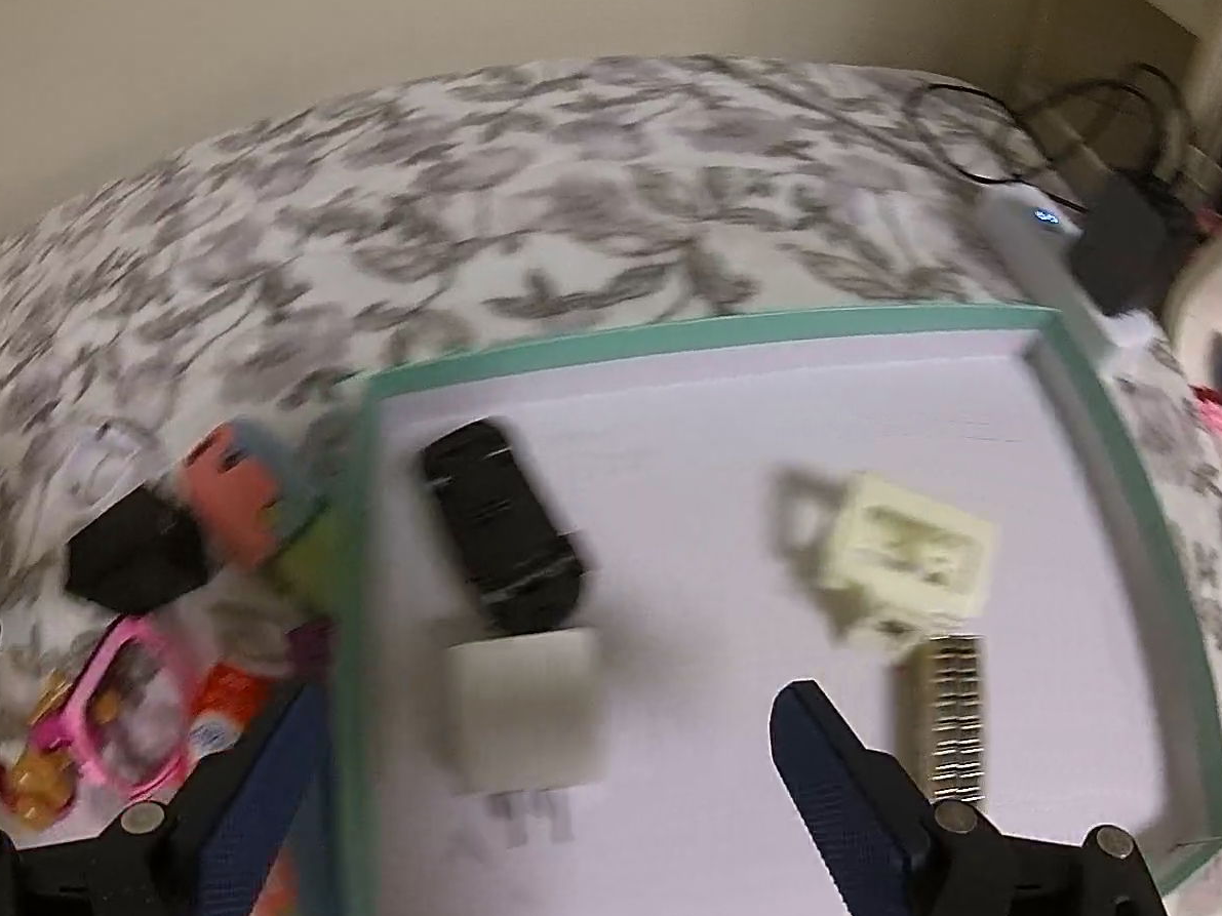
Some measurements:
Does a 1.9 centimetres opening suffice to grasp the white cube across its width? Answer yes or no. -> no
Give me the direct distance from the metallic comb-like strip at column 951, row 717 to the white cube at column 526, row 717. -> roughly 12.2 centimetres
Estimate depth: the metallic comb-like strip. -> roughly 14.7 centimetres
